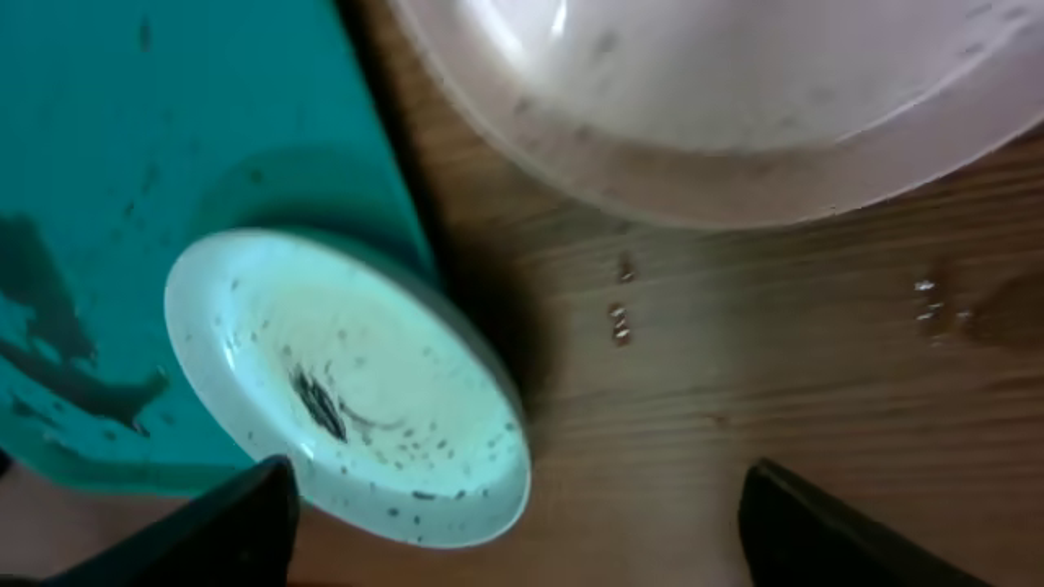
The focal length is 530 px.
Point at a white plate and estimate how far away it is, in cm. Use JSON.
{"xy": [346, 374], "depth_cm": 26.6}
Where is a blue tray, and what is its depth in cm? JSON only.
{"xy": [190, 124], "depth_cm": 21.1}
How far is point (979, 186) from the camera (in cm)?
15.4
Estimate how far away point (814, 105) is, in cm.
14.9
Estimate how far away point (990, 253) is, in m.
0.16
